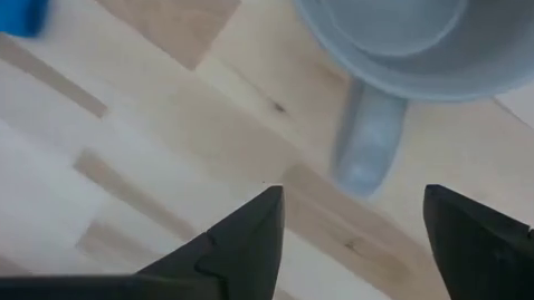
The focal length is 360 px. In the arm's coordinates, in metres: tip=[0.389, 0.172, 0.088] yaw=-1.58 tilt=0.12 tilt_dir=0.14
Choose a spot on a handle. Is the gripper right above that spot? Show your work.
Handle: at (374, 115)
Where the gripper would land: (352, 182)
Gap right in the picture ≈ 0.006 m
Gap up in the picture ≈ 0.023 m
Picture right, in the arm's axes = (cos(yaw), sin(yaw)) = (cos(-1.58), sin(-1.58)) = (-0.009, -1.000)
Picture up, in the arm's axes = (-sin(yaw), cos(yaw)) = (1.000, -0.009)
Move = gap right × picture right + gap up × picture up = 0.006 × (-0.009, -1.000) + 0.023 × (1.000, -0.009) = (0.023, -0.006) m
Goal = tip + move = (0.389, 0.172) + (0.023, -0.006) = (0.412, 0.166) m
Length of the move = √(0.023² + (-0.006)²) = 0.024 m
Lined up (within 0.02 m)? 0.024 ≥ 0.02, so no
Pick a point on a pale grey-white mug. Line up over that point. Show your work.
Pale grey-white mug: at (448, 15)
Where the gripper would land: (352, 182)
Gap right in the picture ≈ 0.055 m
Gap up in the picture ≈ 0.061 m
Picture right, in the arm's axes = (cos(yaw), sin(yaw)) = (cos(-1.58), sin(-1.58)) = (-0.009, -1.000)
Picture up, in the arm's axes = (-sin(yaw), cos(yaw)) = (1.000, -0.009)
Move = gap right × picture right + gap up × picture up = 0.055 × (-0.009, -1.000) + 0.061 × (1.000, -0.009) = (0.061, -0.056) m
Goal = tip + move = (0.389, 0.172) + (0.061, -0.056) = (0.450, 0.116) m
Length of the move = √(0.061² + (-0.056)²) = 0.083 m
Lined up to begin with (within 0.02 m)? 0.083 ≥ 0.02, so no
